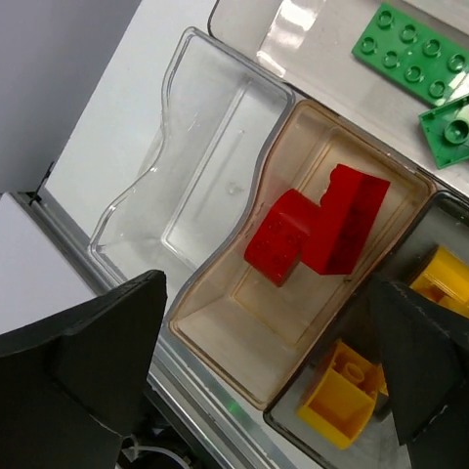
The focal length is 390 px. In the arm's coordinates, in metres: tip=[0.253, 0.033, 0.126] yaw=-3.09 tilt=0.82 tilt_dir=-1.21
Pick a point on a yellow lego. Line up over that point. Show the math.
Yellow lego: pixel (338, 403)
Going straight down, the gripper lands at: (317, 250)
Gap right in the image ≈ 0.019 m
Gap up in the image ≈ -0.080 m
Image right, in the arm's axes = (cos(yaw), sin(yaw)) = (cos(-3.09), sin(-3.09)) = (-0.999, -0.052)
Image up, in the arm's axes = (-sin(yaw), cos(yaw)) = (0.052, -0.999)
Move = gap right · image right + gap up · image up = 0.019 · (-0.999, -0.052) + (-0.080) · (0.052, -0.999) = (-0.023, 0.079) m
New position = tip + move = (0.253, 0.033) + (-0.023, 0.079) = (0.230, 0.112) m
Distance to move = √((-0.023)² + 0.079²) = 0.082 m
Already lined up (within 0.02 m)? 0.082 ≥ 0.02, so no
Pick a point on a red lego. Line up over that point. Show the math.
Red lego: pixel (351, 202)
Going straight down, the gripper lands at: (317, 250)
Gap right in the image ≈ 0.019 m
Gap up in the image ≈ 0.028 m
Image right, in the arm's axes = (cos(yaw), sin(yaw)) = (cos(-3.09), sin(-3.09)) = (-0.999, -0.052)
Image up, in the arm's axes = (-sin(yaw), cos(yaw)) = (0.052, -0.999)
Move = gap right · image right + gap up · image up = 0.019 · (-0.999, -0.052) + 0.028 · (0.052, -0.999) = (-0.018, -0.029) m
New position = tip + move = (0.253, 0.033) + (-0.018, -0.029) = (0.235, 0.004) m
Distance to move = √((-0.018)² + (-0.029)²) = 0.034 m
Already lined up (within 0.02 m)? 0.034 ≥ 0.02, so no
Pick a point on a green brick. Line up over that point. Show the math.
Green brick: pixel (403, 49)
Going straight down, the gripper lands at: (317, 250)
Gap right in the image ≈ 0.045 m
Gap up in the image ≈ 0.116 m
Image right, in the arm's axes = (cos(yaw), sin(yaw)) = (cos(-3.09), sin(-3.09)) = (-0.999, -0.052)
Image up, in the arm's axes = (-sin(yaw), cos(yaw)) = (0.052, -0.999)
Move = gap right · image right + gap up · image up = 0.045 · (-0.999, -0.052) + 0.116 · (0.052, -0.999) = (-0.039, -0.118) m
New position = tip + move = (0.253, 0.033) + (-0.039, -0.118) = (0.214, -0.085) m
Distance to move = √((-0.039)² + (-0.118)²) = 0.124 m
Already lined up (within 0.02 m)? 0.124 ≥ 0.02, so no
